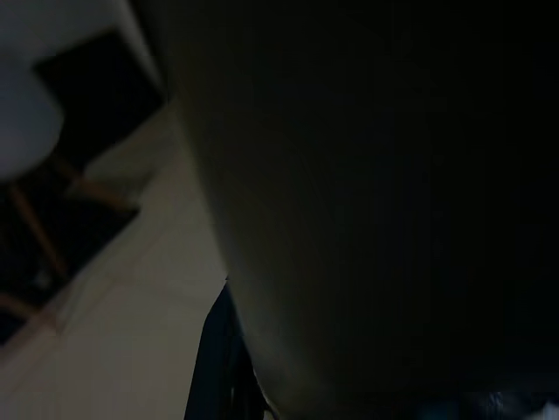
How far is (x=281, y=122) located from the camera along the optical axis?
0.10m

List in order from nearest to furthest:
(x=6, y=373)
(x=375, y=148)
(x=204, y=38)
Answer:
(x=204, y=38) < (x=375, y=148) < (x=6, y=373)

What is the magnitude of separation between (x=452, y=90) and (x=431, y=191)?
0.95 inches

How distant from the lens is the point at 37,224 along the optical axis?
1108mm

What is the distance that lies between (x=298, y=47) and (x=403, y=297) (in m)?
0.07

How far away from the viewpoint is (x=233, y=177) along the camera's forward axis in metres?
0.07

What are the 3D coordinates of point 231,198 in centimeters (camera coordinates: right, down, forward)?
(-0.9, -0.2, 6.4)

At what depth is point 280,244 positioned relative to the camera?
0.318ft

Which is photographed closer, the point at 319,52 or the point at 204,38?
the point at 204,38

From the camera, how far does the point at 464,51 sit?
81mm

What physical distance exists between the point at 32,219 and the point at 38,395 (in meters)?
0.53

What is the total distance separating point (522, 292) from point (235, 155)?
0.08m

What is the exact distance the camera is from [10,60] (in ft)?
2.91

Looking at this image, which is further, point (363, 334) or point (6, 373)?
point (6, 373)

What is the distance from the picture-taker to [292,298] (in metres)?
0.09

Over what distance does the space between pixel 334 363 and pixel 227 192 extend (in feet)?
0.19

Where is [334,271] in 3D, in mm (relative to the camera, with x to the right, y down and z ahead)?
(14, 16, 91)

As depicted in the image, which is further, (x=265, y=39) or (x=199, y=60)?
(x=265, y=39)

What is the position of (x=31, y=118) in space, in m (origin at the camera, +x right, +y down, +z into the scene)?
(-0.634, -0.232, 0.886)

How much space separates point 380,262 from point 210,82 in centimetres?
5.7

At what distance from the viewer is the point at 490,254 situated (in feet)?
0.28

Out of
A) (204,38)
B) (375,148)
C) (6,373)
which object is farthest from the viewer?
(6,373)

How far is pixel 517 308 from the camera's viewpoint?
86 millimetres
